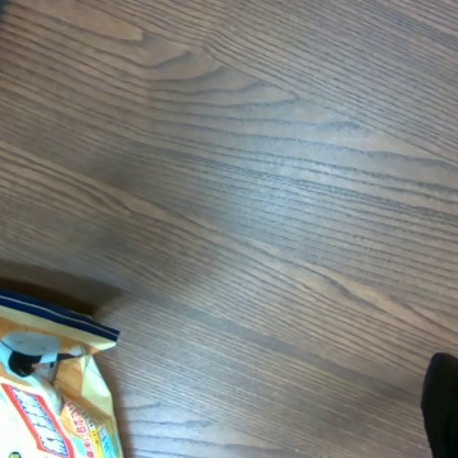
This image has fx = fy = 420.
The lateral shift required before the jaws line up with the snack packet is 110 mm left.
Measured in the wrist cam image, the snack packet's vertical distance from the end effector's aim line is 193 mm down.
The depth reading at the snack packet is 309 mm.
